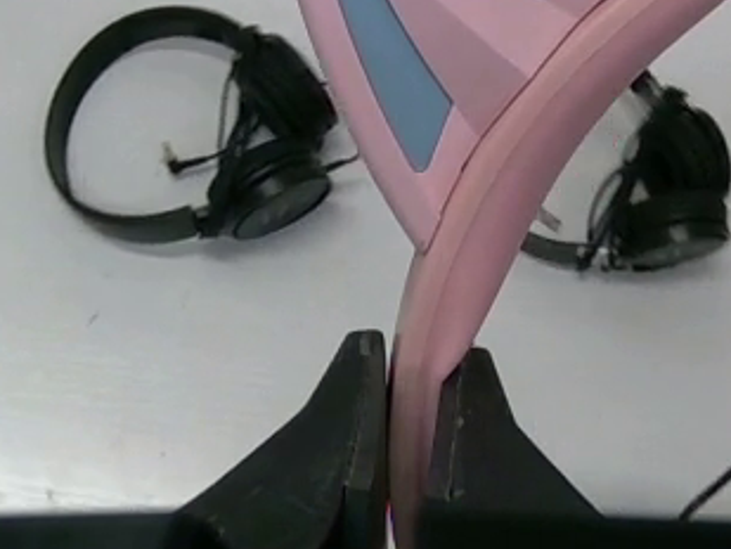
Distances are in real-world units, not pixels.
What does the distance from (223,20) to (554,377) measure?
0.296 metres

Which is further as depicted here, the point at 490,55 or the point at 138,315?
the point at 138,315

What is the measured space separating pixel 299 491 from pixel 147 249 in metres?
0.485

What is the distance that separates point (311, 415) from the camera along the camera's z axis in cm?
10.9

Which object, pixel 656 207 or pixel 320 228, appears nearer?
pixel 656 207

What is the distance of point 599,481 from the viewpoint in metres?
0.536

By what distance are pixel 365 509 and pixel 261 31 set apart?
50.6cm

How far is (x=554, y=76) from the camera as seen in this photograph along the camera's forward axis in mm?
110

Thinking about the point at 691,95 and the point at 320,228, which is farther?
the point at 691,95

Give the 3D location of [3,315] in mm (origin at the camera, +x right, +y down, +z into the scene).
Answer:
(-198, 23, 534)

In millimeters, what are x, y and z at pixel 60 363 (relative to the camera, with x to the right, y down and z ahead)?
(-165, 48, 527)

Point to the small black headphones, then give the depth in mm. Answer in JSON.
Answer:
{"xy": [190, 131], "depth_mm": 584}

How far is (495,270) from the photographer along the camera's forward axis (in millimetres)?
121

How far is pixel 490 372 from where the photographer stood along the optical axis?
0.123 metres

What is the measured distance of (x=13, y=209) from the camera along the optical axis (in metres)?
0.556

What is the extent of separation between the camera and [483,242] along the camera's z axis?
11.8cm

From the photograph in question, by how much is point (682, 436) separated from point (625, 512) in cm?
6.1

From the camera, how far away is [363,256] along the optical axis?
57.0 centimetres
